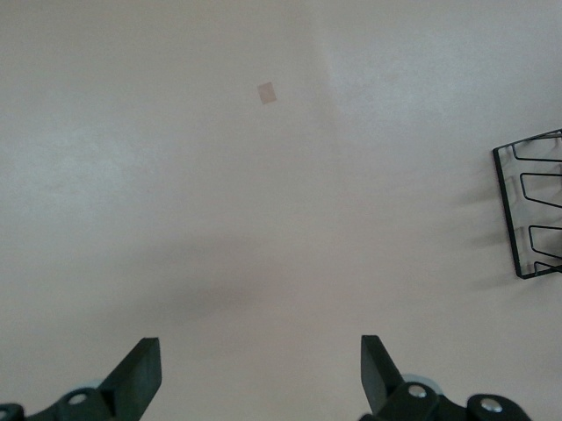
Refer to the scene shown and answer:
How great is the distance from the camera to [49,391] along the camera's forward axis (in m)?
0.625

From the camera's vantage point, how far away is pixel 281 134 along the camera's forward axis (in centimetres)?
54.3

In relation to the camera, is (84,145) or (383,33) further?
(84,145)

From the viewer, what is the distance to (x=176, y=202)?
564 mm

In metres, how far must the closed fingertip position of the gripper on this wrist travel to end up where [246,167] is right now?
0.415

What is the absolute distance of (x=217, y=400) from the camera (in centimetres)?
61.9

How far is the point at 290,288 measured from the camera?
58.2 cm

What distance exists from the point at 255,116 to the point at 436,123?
28.6 cm

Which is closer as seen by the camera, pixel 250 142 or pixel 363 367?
pixel 363 367

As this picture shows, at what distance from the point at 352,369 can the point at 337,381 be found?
0.113 feet

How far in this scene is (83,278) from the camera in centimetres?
58.9

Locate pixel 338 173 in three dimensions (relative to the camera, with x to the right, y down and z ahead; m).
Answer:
(0.088, -0.066, 0.550)

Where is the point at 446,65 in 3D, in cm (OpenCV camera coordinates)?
(25.1, -23.0, 52.0)

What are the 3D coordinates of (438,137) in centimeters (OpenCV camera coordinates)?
(24.6, -12.2, 53.7)

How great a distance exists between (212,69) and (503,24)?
44.7cm

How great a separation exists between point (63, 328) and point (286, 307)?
1.321 ft

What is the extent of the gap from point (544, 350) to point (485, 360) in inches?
4.03

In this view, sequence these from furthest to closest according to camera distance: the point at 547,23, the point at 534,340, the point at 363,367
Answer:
the point at 534,340, the point at 547,23, the point at 363,367

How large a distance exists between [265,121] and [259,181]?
0.317 feet

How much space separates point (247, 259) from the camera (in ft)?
1.891

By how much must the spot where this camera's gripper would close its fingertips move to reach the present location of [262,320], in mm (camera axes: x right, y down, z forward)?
(-27, 123, 429)

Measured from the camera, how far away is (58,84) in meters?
0.538

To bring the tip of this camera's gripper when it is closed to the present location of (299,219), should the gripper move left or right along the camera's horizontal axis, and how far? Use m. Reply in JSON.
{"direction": "right", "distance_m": 0.036}

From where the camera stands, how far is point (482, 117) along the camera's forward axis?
0.531 meters

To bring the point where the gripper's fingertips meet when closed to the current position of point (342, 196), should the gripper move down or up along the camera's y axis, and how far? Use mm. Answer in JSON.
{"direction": "up", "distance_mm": 92}

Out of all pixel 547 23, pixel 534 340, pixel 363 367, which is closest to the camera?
pixel 363 367
